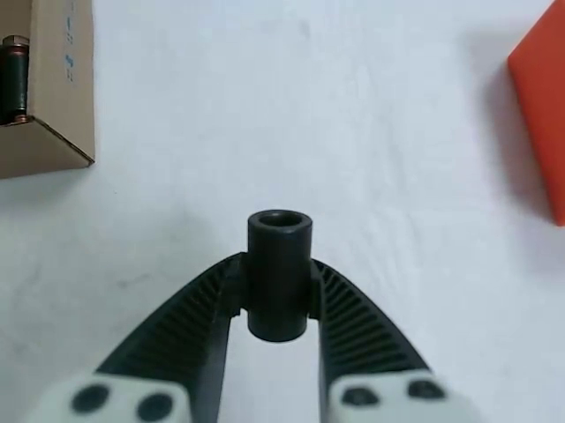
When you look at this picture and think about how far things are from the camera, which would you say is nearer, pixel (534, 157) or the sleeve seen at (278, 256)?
The sleeve seen at (278, 256).

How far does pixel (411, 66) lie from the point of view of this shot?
Approx. 8.8 in.

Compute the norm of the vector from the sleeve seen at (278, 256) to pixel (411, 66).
Approx. 6.2 in.

